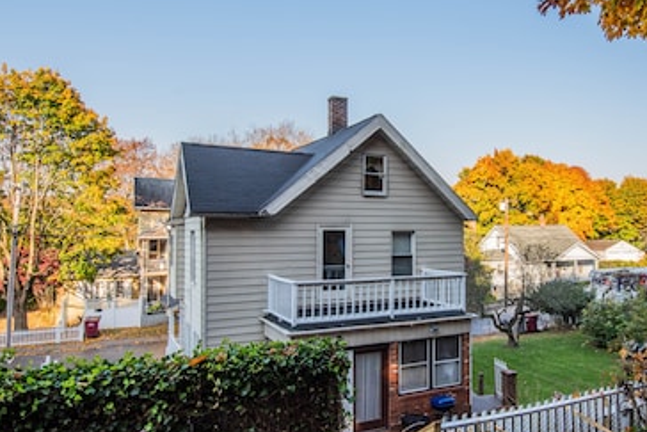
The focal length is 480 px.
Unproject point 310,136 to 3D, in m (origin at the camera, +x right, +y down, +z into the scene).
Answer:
(-0.67, -5.74, 35.36)

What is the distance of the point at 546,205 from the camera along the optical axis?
44719 mm

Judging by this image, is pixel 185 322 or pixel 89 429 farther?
pixel 185 322

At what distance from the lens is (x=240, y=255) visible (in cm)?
1166

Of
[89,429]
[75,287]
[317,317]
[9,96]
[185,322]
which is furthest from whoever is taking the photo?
[75,287]

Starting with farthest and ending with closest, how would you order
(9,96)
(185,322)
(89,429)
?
(9,96)
(185,322)
(89,429)

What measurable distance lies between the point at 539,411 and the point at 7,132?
2366 cm

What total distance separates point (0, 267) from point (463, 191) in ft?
113

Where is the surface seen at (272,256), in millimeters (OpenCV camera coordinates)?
(-1085, 960, 11901)

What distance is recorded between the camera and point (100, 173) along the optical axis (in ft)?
79.0

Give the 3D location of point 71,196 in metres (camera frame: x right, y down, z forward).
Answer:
(-10.92, -0.90, 24.22)

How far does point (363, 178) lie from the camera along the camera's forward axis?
12.3 metres

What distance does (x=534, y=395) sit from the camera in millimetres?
11977

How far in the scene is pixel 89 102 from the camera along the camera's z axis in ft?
78.8

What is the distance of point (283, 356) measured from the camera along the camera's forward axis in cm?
536

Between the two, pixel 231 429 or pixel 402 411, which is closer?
pixel 231 429

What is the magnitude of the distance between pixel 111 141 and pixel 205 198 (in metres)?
14.8

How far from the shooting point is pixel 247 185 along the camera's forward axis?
41.0 feet

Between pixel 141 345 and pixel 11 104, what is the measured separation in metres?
11.3

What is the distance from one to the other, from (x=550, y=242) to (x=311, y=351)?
96.0 ft

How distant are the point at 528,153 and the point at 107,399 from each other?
49914 mm

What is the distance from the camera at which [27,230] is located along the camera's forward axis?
24198 mm
